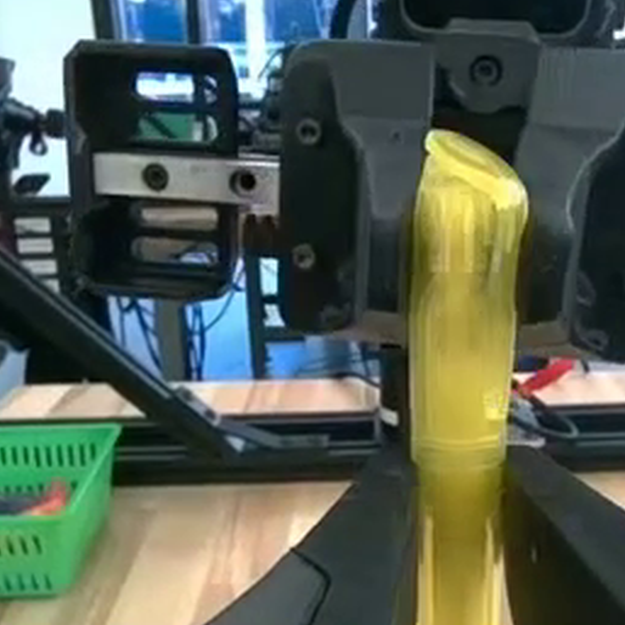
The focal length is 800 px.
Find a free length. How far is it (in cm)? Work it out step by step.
Pixel: (470, 239)
Edges: (412, 453), (504, 459)
Span in the image = √((504 − 412)² + (459 − 453)²) = 92 px
Physical span ≈ 1.2 cm
Depth = focal length × physical span ÷ span in the image = 800 × 1.2 ÷ 92 = 10.4 cm
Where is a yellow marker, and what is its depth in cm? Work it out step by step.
Pixel: (458, 507)
Edges: (412, 453), (504, 459)
Span in the image = √((504 − 412)² + (459 − 453)²) = 92 px
Physical span ≈ 1.2 cm
Depth = focal length × physical span ÷ span in the image = 800 × 1.2 ÷ 92 = 10.4 cm
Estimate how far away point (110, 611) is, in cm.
41.6
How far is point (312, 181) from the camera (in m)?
0.154
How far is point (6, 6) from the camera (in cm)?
328.8
